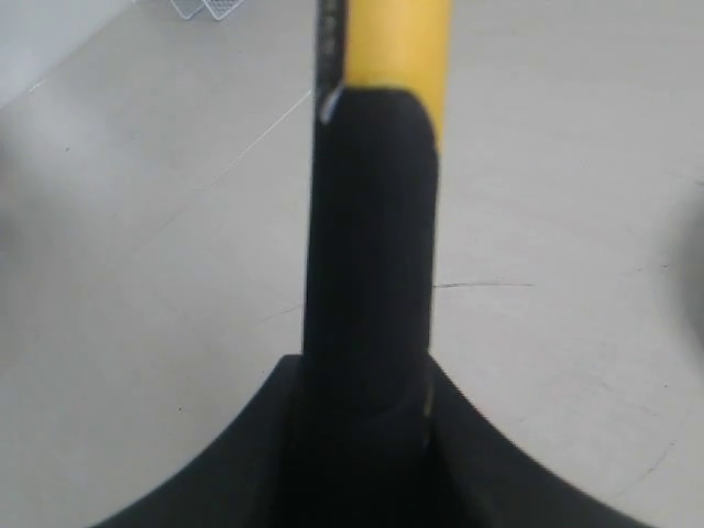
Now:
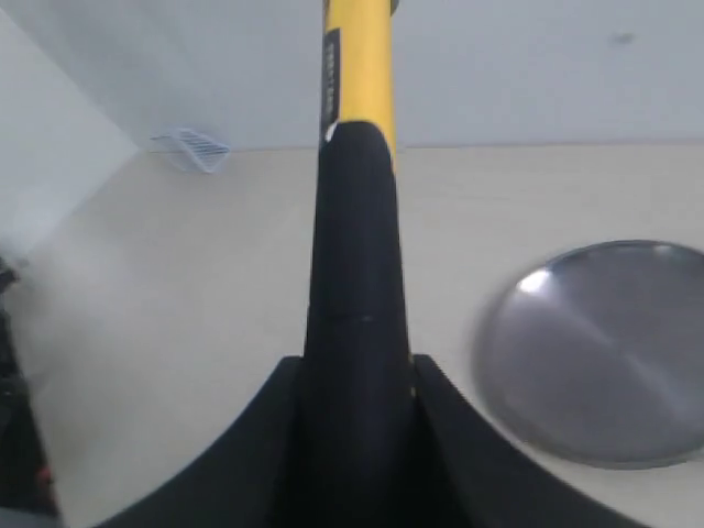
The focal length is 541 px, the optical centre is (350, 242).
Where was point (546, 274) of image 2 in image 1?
out of view
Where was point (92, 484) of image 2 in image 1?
[41, 394]
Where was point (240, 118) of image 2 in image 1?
out of view
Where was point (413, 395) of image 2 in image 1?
on the gripper
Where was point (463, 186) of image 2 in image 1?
[608, 17]
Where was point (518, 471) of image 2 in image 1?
on the gripper
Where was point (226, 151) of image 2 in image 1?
out of view
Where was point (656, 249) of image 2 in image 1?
out of view
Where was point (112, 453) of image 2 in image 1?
[70, 355]
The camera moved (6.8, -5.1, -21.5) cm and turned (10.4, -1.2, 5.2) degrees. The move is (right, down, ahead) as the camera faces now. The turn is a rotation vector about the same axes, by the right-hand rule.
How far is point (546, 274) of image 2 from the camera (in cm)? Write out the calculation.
In image 1: out of view, so can't triangulate
Depth: about 49.6 cm
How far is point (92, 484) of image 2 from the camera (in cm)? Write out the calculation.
In image 1: (41, 394)
Lens distortion: small
Without the rotation = (41, 394) rotated by (-10.4, 1.2, -5.2) degrees = (54, 534)
Parallax in y = 534 - 484 = 50 px
Pixels from centre = 534 - 242 = 292 px
Depth = (focal length * move down - pixels from centre * move ahead) / parallax = (541 * (-5.1) - 292 * (-21.5)) / 50 = (-2759.1 - (-6278)) / 50 = 3518.9 / 50 = 70.4 cm
